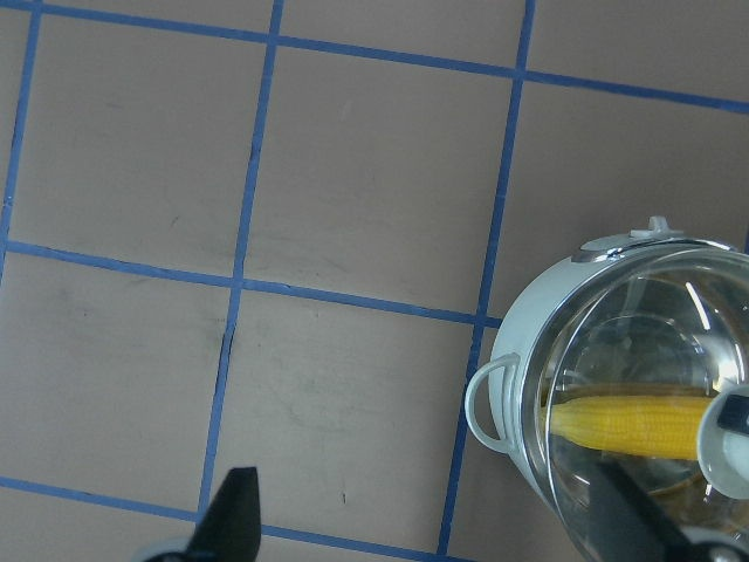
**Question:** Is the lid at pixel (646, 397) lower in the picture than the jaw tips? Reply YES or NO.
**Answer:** NO

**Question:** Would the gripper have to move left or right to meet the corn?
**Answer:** Right

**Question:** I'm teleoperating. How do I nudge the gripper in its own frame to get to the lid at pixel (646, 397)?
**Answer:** 8 in to the right, then 3 in down, then 11 in forward

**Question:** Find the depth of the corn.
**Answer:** 17 in

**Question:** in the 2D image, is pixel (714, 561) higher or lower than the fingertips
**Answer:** Lower

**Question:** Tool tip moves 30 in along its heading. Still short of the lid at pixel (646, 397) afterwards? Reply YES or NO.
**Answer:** NO

